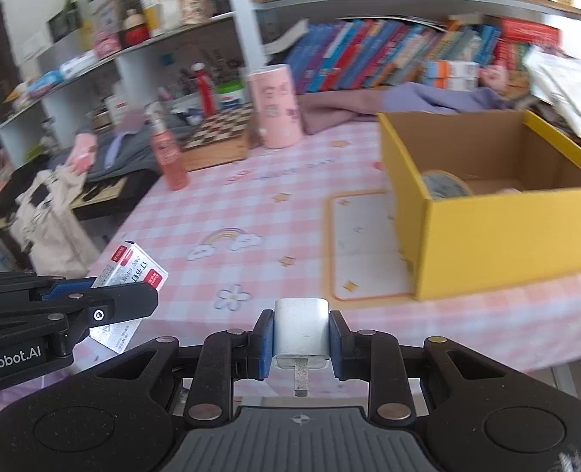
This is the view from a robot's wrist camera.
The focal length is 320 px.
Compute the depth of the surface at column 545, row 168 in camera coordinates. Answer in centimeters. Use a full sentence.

The surface at column 545, row 168 has a depth from the camera of 33.2 cm.

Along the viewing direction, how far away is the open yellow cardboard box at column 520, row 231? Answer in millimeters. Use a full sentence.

The distance between the lens and the open yellow cardboard box at column 520, row 231 is 230 mm.

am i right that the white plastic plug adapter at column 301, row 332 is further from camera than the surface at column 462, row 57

no

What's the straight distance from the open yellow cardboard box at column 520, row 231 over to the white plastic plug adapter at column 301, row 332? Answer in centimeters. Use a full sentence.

The distance of the open yellow cardboard box at column 520, row 231 from the white plastic plug adapter at column 301, row 332 is about 22.9 cm.

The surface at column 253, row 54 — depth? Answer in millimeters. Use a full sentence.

Relative to the camera, the surface at column 253, row 54 sits at a depth of 672 mm.

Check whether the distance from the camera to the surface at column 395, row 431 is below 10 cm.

yes

